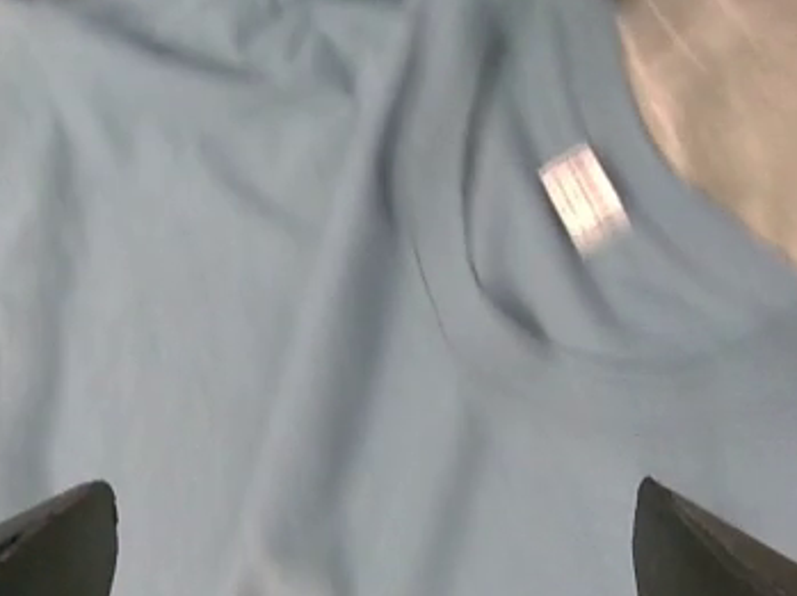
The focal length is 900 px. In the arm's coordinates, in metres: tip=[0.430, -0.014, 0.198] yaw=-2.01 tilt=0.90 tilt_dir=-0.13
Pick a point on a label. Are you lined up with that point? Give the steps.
Label: at (583, 195)
Spot straight below the gripper: (581, 432)
Error right in the image ~ 0.001 m
Error up in the image ~ 0.085 m
Image right, in the arm's axes = (cos(yaw), sin(yaw)) = (cos(-2.01), sin(-2.01)) = (-0.425, -0.905)
Image up, in the arm's axes = (-sin(yaw), cos(yaw)) = (0.905, -0.425)
Move = error right * image right + error up * image up = 0.001 * (-0.425, -0.905) + 0.085 * (0.905, -0.425) = (0.077, -0.037) m
Goal = tip + move = (0.430, -0.014) + (0.077, -0.037) = (0.507, -0.051) m
Length of the move = sqrt(0.077**2 + (-0.037)**2) = 0.085 m
Lined up (within 0.02 m)? 0.085 >= 0.02, so no
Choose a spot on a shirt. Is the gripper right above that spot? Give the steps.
Shirt: at (339, 377)
Spot straight below the gripper: (581, 432)
Error right in the image ~ -0.095 m
Error up in the image ~ 0.019 m
Image right, in the arm's axes = (cos(yaw), sin(yaw)) = (cos(-2.01), sin(-2.01)) = (-0.425, -0.905)
Image up, in the arm's axes = (-sin(yaw), cos(yaw)) = (0.905, -0.425)
Move = error right * image right + error up * image up = -0.095 * (-0.425, -0.905) + 0.019 * (0.905, -0.425) = (0.058, 0.078) m
Goal = tip + move = (0.430, -0.014) + (0.058, 0.078) = (0.488, 0.064) m
Length of the move = sqrt(0.058**2 + 0.078**2) = 0.097 m
Lined up (within 0.02 m)? 0.097 >= 0.02, so no
